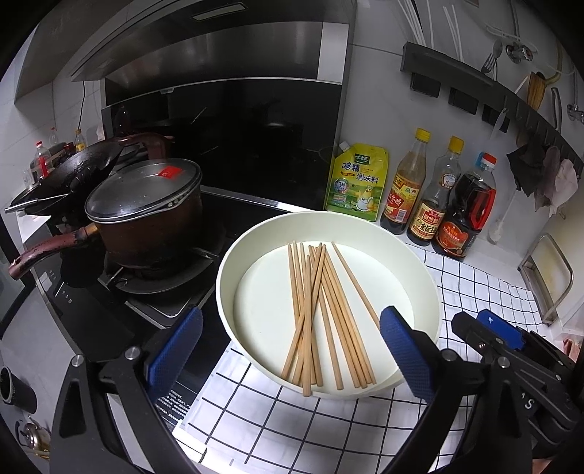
The spot at <320, 167> appears at a camera distance of 45 cm.
The distance from the camera to the spot at <367, 420> is 19 cm.
From the viewpoint of this photo, the spot at <388, 183> is 48 cm away.
In camera coordinates, the spot at <262, 253> has a depth of 36 cm.
The camera sees the spot at <468, 165> at a depth of 37 cm.
Relative to the camera, the spot at <341, 220> sits at a depth of 37 cm.
The spot at <387, 250> appears at a camera distance of 35 cm.
The 3D distance between the spot at <320, 167> and the spot at <468, 165> comes to 36 cm.
